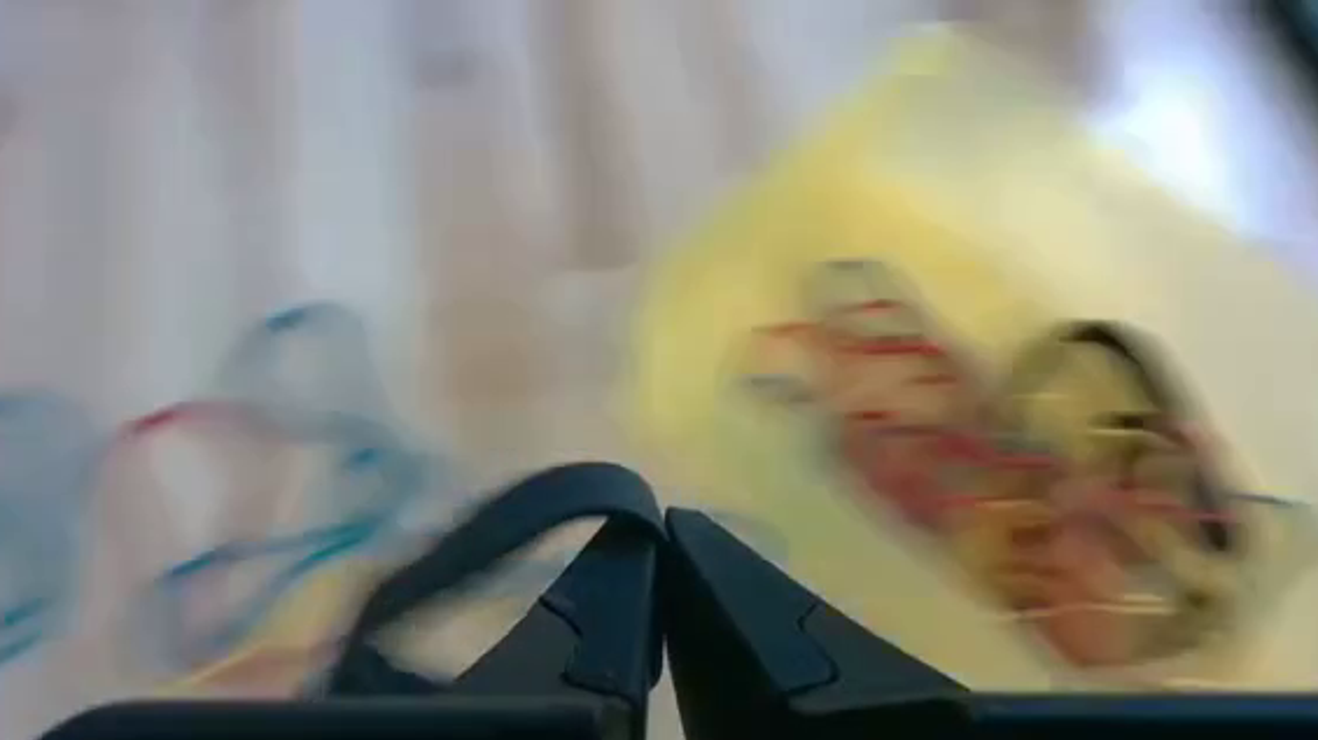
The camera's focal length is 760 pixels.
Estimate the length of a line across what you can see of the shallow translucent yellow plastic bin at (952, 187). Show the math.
Actual size: about 25.5 cm
Edges: (742, 191), (1275, 607)
Apparent size = sqrt((1275 - 742)^2 + (607 - 191)^2) = 676 px
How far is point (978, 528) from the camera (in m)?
0.252
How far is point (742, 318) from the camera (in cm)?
28.6
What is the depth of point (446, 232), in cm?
27.9
